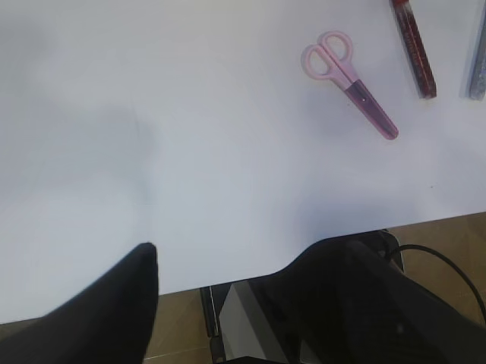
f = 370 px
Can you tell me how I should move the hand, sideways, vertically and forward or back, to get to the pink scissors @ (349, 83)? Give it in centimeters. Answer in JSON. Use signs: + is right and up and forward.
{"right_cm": 10.2, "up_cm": 1.9, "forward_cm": 27.8}

